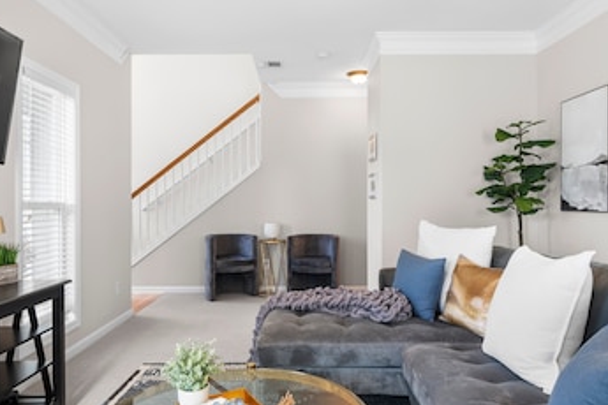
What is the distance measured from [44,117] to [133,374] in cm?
193

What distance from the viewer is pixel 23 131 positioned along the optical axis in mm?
3288

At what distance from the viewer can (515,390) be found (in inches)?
73.0

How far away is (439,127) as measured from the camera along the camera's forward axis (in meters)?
4.52

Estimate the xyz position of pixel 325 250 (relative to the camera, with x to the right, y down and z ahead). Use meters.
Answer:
(0.28, 0.66, 6.55)

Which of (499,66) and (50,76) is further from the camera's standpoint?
(499,66)

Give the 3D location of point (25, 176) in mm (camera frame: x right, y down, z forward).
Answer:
(-1849, -163, 3319)

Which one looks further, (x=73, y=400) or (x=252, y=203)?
(x=252, y=203)

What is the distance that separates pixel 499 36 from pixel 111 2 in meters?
3.26

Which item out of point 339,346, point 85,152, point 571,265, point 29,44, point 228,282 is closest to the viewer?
point 571,265

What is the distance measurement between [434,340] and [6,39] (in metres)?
2.83

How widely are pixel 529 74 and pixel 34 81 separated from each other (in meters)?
4.06

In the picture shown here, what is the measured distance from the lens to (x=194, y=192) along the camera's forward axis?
6970 millimetres

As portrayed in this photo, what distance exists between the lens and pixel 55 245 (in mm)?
3695

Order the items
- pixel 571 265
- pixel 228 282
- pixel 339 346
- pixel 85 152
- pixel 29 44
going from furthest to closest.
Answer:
1. pixel 228 282
2. pixel 85 152
3. pixel 29 44
4. pixel 339 346
5. pixel 571 265

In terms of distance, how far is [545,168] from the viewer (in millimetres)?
4064

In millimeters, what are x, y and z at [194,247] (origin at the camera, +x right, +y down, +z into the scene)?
(-1508, 634, 6827)

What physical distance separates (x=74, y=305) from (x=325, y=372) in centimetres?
227

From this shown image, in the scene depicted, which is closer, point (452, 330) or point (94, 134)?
point (452, 330)

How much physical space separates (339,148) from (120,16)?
12.0 feet

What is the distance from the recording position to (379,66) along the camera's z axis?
4573 mm

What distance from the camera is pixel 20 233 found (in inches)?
125

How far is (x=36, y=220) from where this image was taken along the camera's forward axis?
3462 mm
